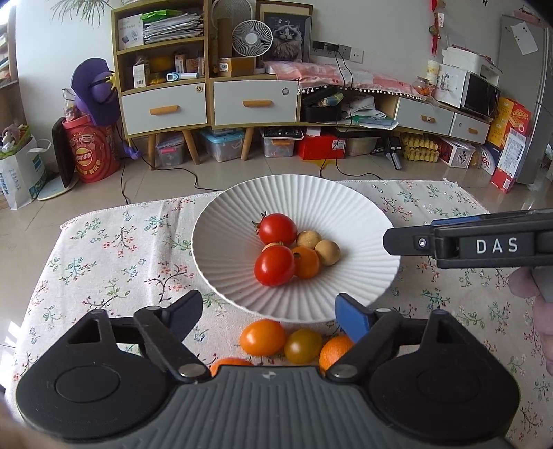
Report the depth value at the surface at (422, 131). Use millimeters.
1200 mm
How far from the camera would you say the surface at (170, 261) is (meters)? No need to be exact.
0.27 m
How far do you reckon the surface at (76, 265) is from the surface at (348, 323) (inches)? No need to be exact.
13 in
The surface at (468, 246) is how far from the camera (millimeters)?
91 mm
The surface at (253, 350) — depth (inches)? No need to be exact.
7 in
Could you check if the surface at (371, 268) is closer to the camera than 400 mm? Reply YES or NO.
YES
